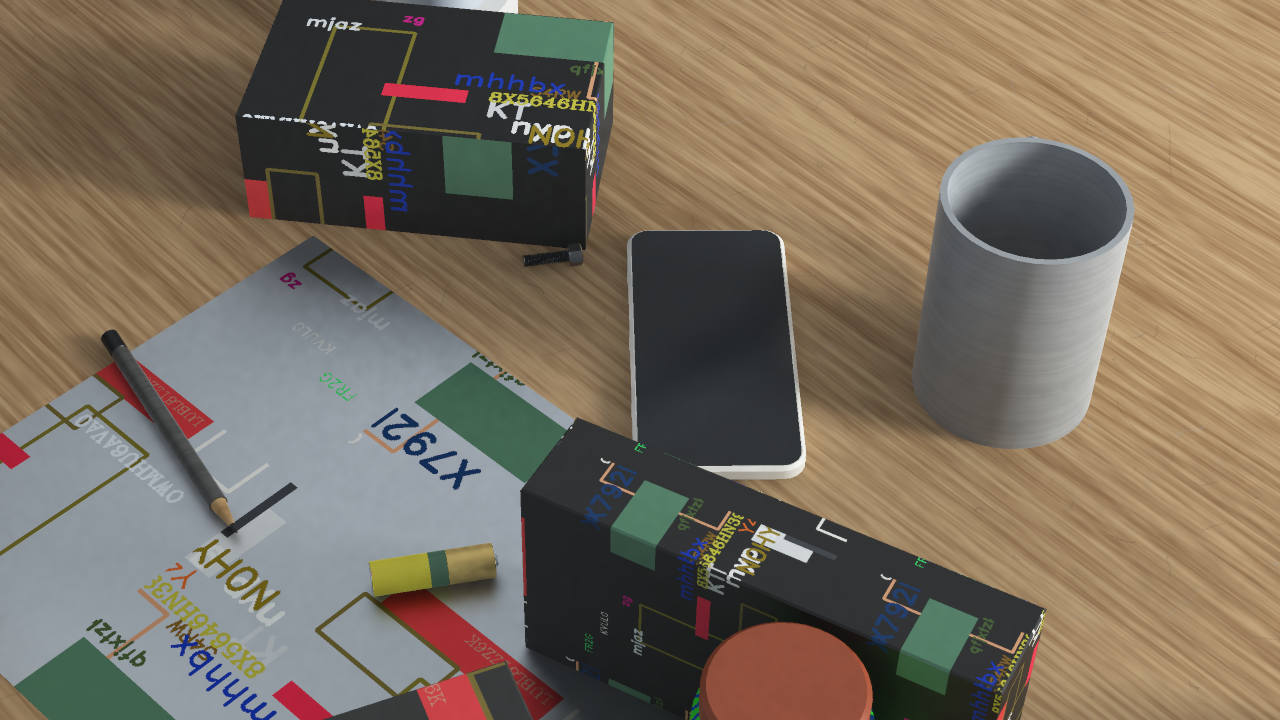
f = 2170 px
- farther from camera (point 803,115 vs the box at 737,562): Point 803,115
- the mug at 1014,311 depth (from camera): 34.7 inches
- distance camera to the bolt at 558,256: 39.7 inches
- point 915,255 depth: 40.3 inches
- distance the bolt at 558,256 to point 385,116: 4.0 inches
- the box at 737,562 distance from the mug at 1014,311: 7.3 inches
